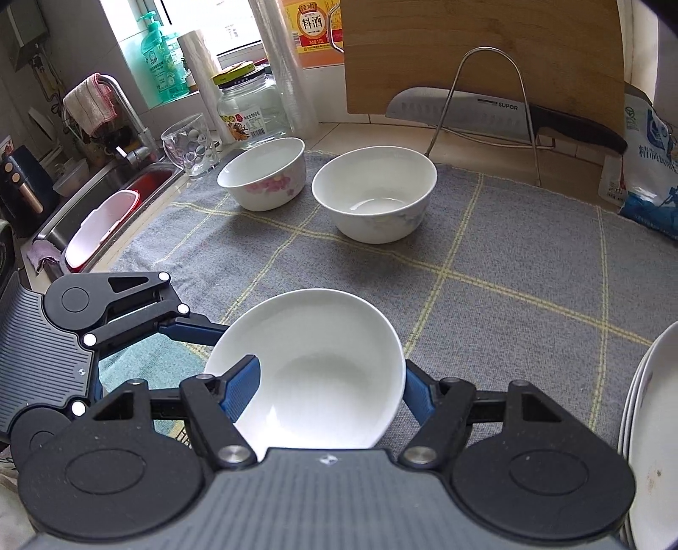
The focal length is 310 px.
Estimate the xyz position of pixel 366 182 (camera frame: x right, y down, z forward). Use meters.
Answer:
(0.040, -0.111, 0.310)

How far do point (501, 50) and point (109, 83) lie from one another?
75.3 cm

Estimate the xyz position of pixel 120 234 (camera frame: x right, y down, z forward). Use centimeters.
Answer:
(-35.3, -9.4, 45.0)

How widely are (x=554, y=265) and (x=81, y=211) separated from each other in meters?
1.201

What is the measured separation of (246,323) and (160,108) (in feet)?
2.745

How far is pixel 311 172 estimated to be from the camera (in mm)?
387

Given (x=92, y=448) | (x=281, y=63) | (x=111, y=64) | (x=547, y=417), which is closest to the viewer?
(x=92, y=448)

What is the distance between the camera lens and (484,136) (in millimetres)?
380

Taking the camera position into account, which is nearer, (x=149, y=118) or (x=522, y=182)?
(x=522, y=182)

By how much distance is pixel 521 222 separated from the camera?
0.262 meters

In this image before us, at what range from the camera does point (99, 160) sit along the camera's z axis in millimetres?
861

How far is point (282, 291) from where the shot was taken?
27.7cm

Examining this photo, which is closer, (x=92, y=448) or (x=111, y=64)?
(x=92, y=448)

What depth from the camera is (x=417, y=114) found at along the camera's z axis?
33.0 cm

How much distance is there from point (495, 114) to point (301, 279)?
11.16 inches

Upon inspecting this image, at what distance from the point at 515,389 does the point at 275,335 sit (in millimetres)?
122

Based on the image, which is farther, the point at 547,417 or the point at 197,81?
the point at 197,81

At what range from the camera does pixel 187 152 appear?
0.442m

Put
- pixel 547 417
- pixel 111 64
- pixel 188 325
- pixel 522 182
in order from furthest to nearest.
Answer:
pixel 111 64 > pixel 522 182 > pixel 188 325 > pixel 547 417

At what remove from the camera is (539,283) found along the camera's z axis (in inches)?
8.58

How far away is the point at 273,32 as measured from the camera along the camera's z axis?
337 millimetres

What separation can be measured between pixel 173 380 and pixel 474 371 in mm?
240

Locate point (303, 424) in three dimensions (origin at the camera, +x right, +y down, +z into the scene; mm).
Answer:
(-13, 69, 151)
